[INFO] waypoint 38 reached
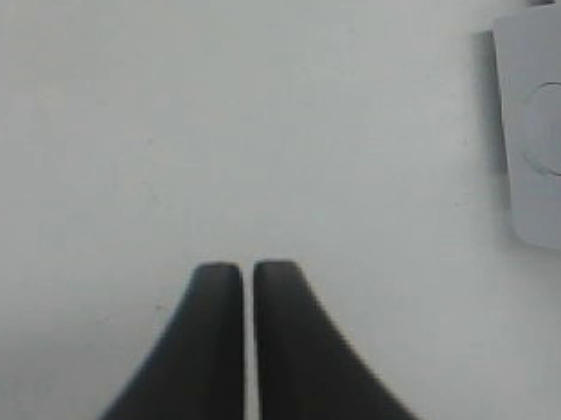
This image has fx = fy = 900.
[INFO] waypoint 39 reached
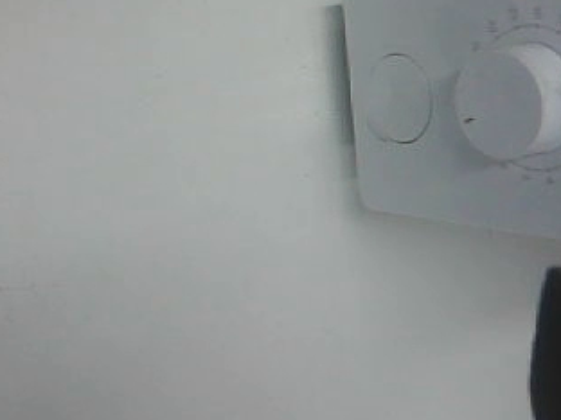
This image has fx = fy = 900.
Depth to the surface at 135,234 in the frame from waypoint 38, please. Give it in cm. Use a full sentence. The camera is separated from the surface at 135,234 in the frame from waypoint 38 by 31.1 centimetres.
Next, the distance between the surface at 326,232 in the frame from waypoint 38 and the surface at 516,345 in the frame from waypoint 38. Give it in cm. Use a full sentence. The Euclidean distance from the surface at 326,232 in the frame from waypoint 38 to the surface at 516,345 in the frame from waypoint 38 measures 11.3 centimetres.
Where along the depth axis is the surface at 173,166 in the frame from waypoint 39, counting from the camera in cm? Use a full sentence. The surface at 173,166 in the frame from waypoint 39 sits 34.2 centimetres from the camera.
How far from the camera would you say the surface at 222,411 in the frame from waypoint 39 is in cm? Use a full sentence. Along the camera's viewing axis, the surface at 222,411 in the frame from waypoint 39 is 36.3 centimetres out.
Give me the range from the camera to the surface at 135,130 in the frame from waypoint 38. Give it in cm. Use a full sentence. The estimated depth of the surface at 135,130 in the frame from waypoint 38 from the camera is 30.7 centimetres.
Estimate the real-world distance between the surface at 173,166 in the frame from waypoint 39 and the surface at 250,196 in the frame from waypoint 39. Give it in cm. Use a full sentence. In the real scene, the surface at 173,166 in the frame from waypoint 39 and the surface at 250,196 in the frame from waypoint 39 are separated by 3.9 centimetres, point to point.
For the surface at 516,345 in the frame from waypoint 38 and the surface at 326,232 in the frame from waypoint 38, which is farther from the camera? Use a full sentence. Between the surface at 326,232 in the frame from waypoint 38 and the surface at 516,345 in the frame from waypoint 38, the one that lies farther from the camera is the surface at 516,345 in the frame from waypoint 38.
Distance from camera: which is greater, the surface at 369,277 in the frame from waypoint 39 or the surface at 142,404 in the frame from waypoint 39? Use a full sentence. Comparing the surface at 142,404 in the frame from waypoint 39 and the surface at 369,277 in the frame from waypoint 39, the more distant object is the surface at 369,277 in the frame from waypoint 39.
